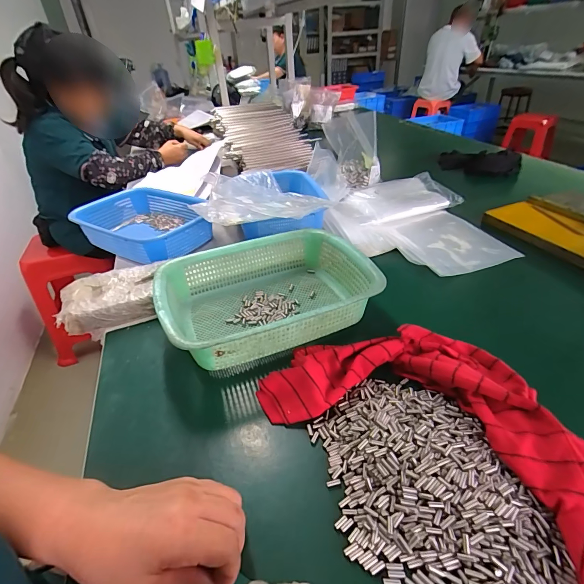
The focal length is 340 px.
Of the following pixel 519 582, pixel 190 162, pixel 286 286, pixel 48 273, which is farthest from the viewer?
pixel 48 273

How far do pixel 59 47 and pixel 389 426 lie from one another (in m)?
1.211

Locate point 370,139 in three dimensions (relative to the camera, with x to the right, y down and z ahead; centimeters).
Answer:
(20.3, -39.6, 88.4)

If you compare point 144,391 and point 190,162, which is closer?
point 144,391

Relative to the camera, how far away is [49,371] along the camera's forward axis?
1.518 meters

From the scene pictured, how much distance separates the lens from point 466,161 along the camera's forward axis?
1044mm

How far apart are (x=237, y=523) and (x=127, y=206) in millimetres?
776

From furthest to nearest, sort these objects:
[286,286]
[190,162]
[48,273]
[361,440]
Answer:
[48,273] > [190,162] > [286,286] > [361,440]

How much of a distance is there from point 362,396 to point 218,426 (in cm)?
17.2

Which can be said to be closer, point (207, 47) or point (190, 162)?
point (190, 162)

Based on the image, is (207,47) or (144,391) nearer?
(144,391)

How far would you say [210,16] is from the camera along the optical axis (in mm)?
1436

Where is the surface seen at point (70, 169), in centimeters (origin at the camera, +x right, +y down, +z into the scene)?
(-68.5, -38.0, 105.4)

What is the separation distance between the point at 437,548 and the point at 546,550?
0.278ft

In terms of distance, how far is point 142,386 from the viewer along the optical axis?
0.438 metres

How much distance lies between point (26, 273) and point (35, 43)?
2.544 ft

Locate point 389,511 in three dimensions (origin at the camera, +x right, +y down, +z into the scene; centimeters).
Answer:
(8.5, 19.2, 29.8)

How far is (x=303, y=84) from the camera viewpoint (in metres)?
1.552

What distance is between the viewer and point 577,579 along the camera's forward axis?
249mm

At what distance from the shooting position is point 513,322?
0.621m

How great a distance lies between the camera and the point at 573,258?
1.949ft

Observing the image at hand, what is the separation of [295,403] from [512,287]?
0.462m

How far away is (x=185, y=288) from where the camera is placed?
0.548 m
